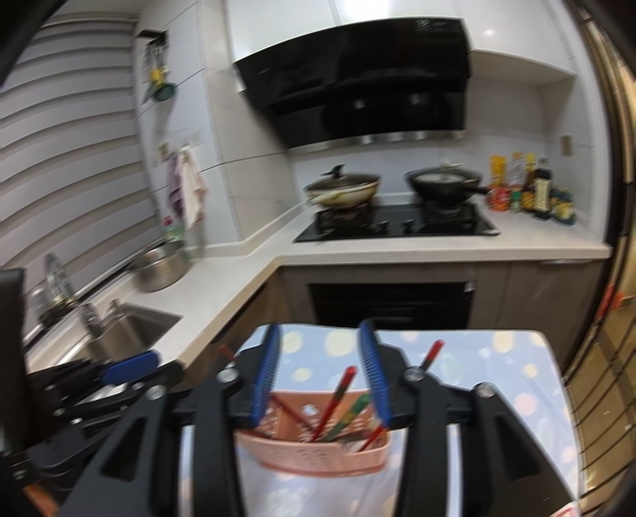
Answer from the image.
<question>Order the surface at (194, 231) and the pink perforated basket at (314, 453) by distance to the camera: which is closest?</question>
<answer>The pink perforated basket at (314, 453)</answer>
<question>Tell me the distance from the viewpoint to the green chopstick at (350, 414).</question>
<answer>Roughly 16.3 centimetres</answer>
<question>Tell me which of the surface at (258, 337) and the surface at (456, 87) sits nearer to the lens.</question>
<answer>The surface at (258, 337)</answer>
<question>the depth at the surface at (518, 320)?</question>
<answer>Roughly 68.0 centimetres</answer>
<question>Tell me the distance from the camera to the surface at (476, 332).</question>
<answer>Roughly 40.7 centimetres</answer>
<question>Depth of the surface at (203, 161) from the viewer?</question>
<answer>Roughly 77.5 centimetres</answer>
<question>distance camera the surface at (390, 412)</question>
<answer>Roughly 6.4 centimetres</answer>
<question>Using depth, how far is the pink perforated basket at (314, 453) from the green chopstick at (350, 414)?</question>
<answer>Roughly 9.6 centimetres</answer>
